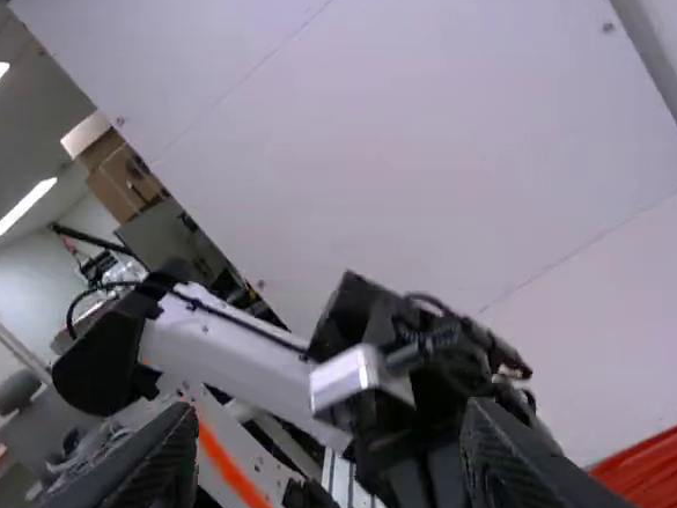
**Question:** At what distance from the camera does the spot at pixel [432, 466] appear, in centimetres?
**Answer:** 22.6

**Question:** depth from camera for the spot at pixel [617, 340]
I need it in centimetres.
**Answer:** 60.2

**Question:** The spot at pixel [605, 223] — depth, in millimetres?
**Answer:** 802

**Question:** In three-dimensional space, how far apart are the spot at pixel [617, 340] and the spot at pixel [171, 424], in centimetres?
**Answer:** 66.1

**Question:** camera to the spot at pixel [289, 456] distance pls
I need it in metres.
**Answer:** 1.245

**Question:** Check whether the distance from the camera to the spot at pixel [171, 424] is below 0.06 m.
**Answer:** No

